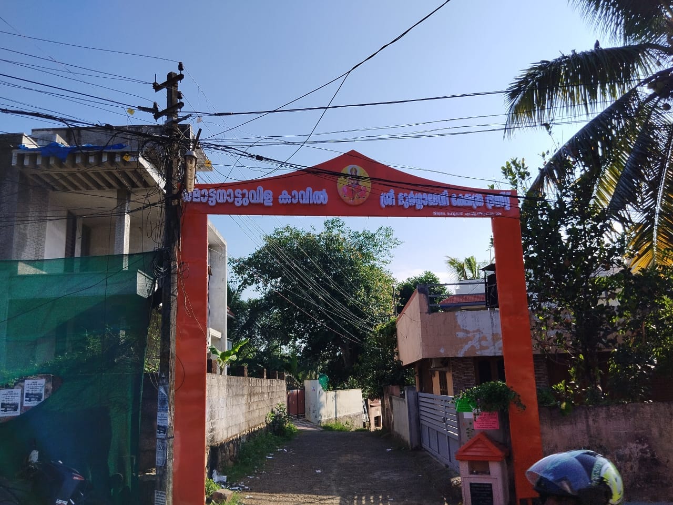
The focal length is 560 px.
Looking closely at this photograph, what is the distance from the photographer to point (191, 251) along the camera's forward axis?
30.8 ft

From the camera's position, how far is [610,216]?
33.3 feet

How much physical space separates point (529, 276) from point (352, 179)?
12.4 ft

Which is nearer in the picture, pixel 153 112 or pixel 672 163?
pixel 153 112

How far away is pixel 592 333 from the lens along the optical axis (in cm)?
991

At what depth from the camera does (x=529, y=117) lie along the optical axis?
35.7ft

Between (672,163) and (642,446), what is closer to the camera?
(642,446)

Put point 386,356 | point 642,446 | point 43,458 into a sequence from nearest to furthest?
point 43,458 → point 642,446 → point 386,356

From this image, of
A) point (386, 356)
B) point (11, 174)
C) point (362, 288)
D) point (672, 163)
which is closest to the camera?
point (672, 163)

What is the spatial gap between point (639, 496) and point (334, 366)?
2810 cm

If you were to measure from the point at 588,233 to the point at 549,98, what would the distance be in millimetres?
2722

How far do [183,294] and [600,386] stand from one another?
7404mm

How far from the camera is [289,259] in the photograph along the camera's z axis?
109 ft

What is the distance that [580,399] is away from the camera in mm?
9734

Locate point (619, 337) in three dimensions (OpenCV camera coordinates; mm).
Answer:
(6245, 1888, 12328)

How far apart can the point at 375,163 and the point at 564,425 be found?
5.50m

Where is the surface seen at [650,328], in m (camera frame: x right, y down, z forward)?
(5.49, 1.33, 9.77)

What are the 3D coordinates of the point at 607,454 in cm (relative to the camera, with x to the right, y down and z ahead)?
(438, 327, 902)

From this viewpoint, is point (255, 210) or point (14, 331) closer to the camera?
point (14, 331)

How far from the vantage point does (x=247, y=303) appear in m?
38.0

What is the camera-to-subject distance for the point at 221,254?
20750mm

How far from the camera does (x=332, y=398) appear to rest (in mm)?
30234

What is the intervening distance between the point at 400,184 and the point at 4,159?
29.8ft
